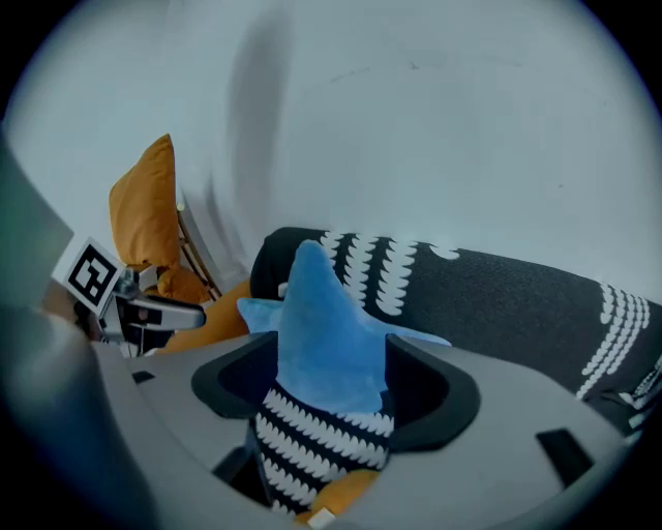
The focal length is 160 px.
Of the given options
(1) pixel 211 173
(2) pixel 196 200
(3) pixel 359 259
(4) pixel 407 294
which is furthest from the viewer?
(2) pixel 196 200

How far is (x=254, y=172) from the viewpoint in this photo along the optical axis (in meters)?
0.350

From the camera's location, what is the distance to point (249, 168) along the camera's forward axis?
13.85 inches

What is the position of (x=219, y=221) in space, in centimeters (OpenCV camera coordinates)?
(-50.4, -18.7, 60.7)

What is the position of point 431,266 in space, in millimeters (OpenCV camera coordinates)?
(147, 6, 209)

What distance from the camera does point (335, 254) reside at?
28.2cm

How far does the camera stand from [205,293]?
49.0 centimetres

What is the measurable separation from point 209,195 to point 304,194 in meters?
0.550

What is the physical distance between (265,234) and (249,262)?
0.236m

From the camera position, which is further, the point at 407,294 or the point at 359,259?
the point at 359,259

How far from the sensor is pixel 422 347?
0.215 ft

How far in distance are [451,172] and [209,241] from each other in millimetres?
974

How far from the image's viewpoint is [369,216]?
0.868 feet

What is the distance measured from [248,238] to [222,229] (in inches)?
9.20

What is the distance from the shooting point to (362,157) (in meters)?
0.219

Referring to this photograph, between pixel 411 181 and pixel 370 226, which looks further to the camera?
pixel 370 226

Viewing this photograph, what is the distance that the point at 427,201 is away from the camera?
0.667 feet

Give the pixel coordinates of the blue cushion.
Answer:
[326, 331]
